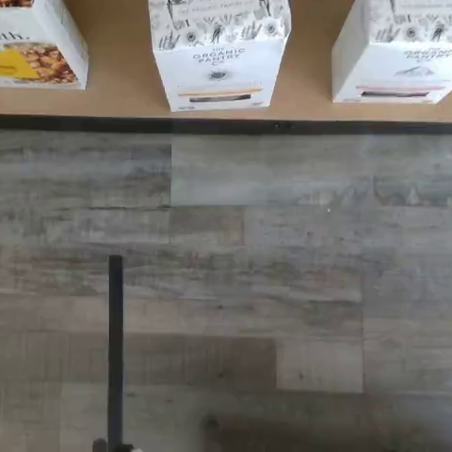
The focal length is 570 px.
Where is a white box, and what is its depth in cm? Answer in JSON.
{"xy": [217, 47], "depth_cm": 51.5}
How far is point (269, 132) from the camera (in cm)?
74.4
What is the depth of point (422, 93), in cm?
62.8
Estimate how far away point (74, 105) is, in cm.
70.4
